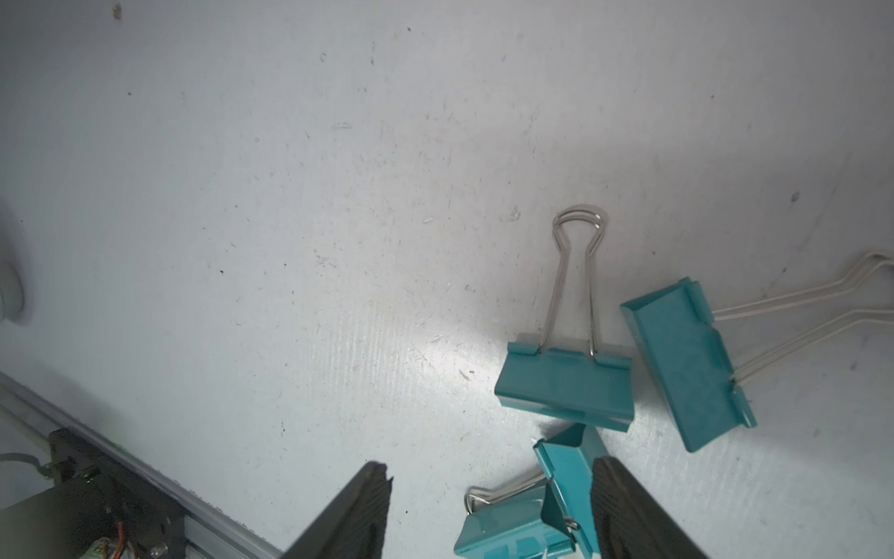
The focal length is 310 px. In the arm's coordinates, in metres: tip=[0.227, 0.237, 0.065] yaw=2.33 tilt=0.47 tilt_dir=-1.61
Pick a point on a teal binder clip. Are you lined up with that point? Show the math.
Teal binder clip: pixel (575, 387)
Where the gripper would land: (506, 394)
Offset right in the picture ≈ 0.029 m
Offset up in the picture ≈ 0.014 m
Picture right, in the arm's axes = (cos(yaw), sin(yaw)) = (cos(2.33), sin(2.33)) = (-0.688, 0.725)
Picture up, in the arm's axes = (-sin(yaw), cos(yaw)) = (-0.725, -0.688)
Move = offset right × picture right + offset up × picture up = 0.029 × (-0.688, 0.725) + 0.014 × (-0.725, -0.688) = (-0.030, 0.011) m
New position = tip + move = (0.227, 0.237) + (-0.030, 0.011) = (0.197, 0.248) m
Length of the move = √((-0.030)² + 0.011²) = 0.032 m
Lined up (within 0.02 m)? 0.032 ≥ 0.02, so no
